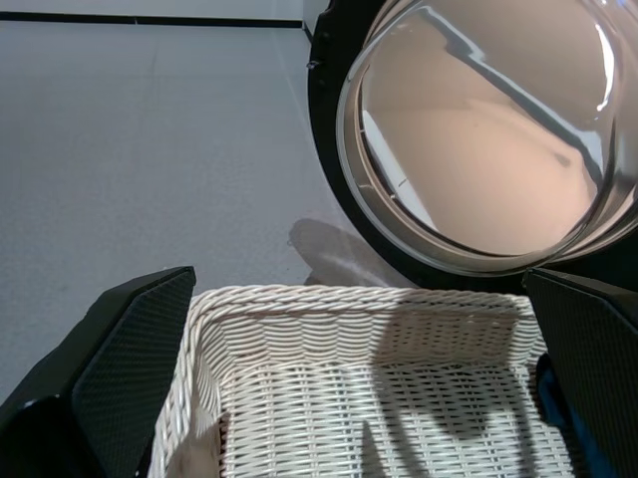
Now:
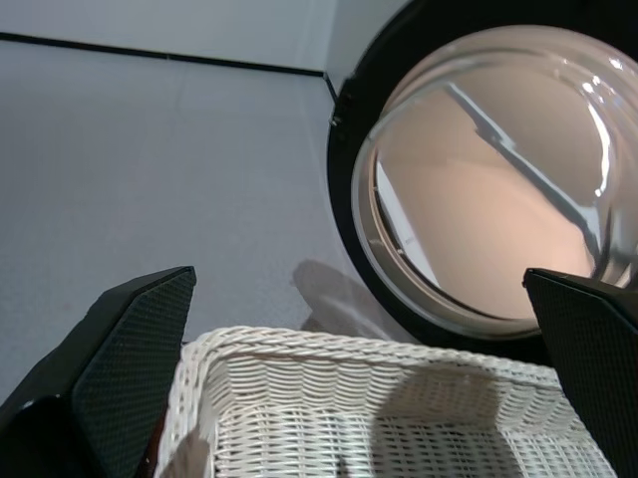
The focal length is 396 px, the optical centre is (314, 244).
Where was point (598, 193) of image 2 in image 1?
[600, 109]
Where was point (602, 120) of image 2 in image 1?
[601, 24]
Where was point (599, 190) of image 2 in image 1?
[601, 106]
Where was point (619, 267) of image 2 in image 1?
[623, 190]
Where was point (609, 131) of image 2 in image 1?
[610, 36]
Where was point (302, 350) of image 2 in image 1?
[297, 304]
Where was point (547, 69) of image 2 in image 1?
out of view
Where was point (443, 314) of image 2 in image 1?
[442, 256]
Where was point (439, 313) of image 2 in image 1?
[438, 256]
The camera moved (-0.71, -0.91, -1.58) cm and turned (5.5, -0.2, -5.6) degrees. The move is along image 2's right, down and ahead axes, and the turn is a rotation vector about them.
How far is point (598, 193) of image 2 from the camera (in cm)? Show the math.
Match in image 1: (600, 109)
Lens distortion: small
Without the rotation = (600, 109) rotated by (-5.5, 0.2, 5.6) degrees = (605, 178)
Disparity in y = 178 - 193 = -15 px
Pixels from centre = 178 - 244 = -66 px
Depth = (focal length · move down - pixels from centre · move ahead) / disparity = (396 · (-0.91) - (-66) · (-1.58)) / (-15) = (-360.36 - 104.28) / (-15) = -464.64 / (-15) = 31.0 cm
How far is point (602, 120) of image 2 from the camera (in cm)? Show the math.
Match in image 1: (601, 24)
Lens distortion: too large to triangulate
Depth ≈ 29.1 cm
